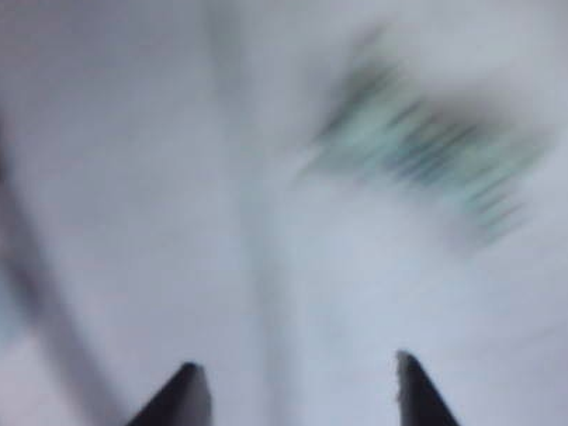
Left or right of the claw is the tiny striped doll at pixel 426,152?
Answer: right
Tell me how far into the scene the tiny striped doll at pixel 426,152 sits, measured from the camera. I need it in millimetres.
Answer: 176
